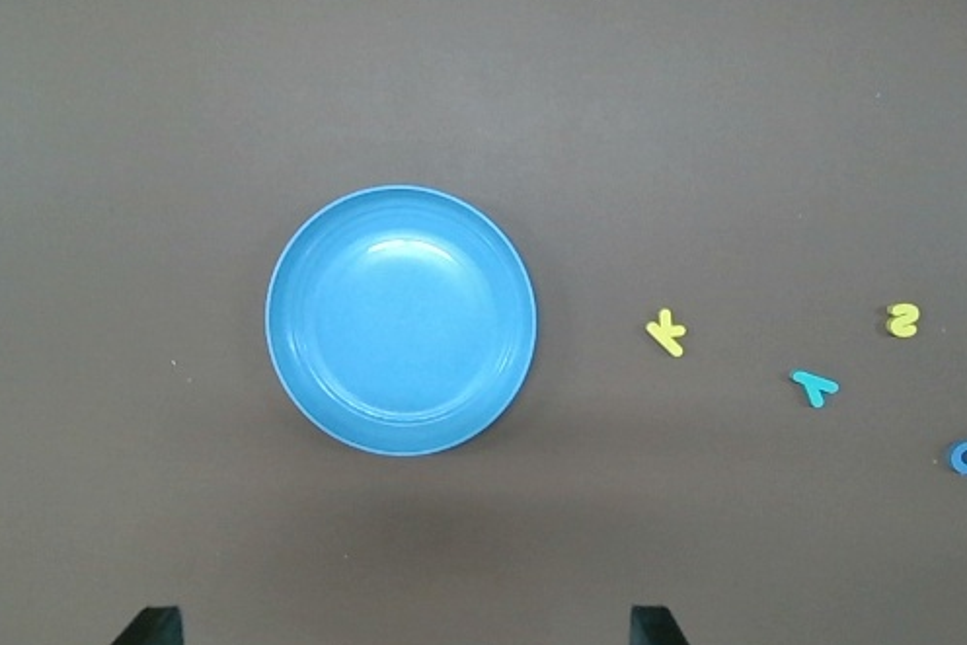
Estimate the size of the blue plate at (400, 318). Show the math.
Actual size: about 19.7 cm
Edges: (400, 186), (400, 455)
Size in pixels = 455 - 186 = 269 px
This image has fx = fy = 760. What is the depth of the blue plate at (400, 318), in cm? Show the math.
Distance = focal length * actual size / size in pixels = 760 * 19.7 / 269 = 55.7 cm
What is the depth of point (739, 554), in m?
0.58
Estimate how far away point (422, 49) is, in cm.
54.9
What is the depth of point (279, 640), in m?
0.61
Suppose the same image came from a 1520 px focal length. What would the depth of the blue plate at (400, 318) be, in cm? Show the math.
Distance = focal length * actual size / size in pixels = 1520 * 19.7 / 269 = 111.3 cm
